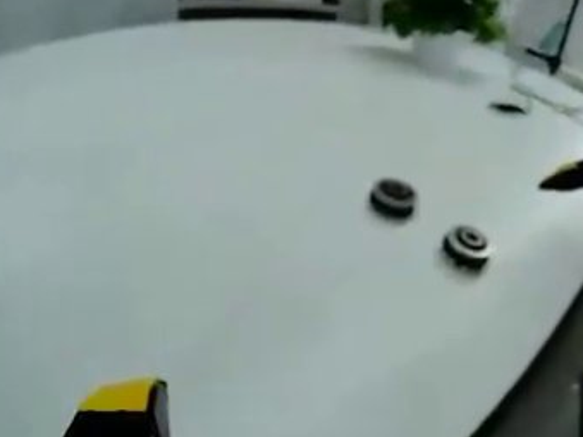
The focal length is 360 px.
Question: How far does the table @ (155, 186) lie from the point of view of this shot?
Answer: around 31.9 cm

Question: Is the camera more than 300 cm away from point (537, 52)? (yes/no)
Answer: no

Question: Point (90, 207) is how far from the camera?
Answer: around 28.7 cm

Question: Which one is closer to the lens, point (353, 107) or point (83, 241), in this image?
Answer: point (83, 241)

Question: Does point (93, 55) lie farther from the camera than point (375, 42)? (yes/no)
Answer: no

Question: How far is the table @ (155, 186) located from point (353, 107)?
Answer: around 33.3 cm

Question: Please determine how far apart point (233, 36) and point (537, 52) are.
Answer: around 177.6 cm

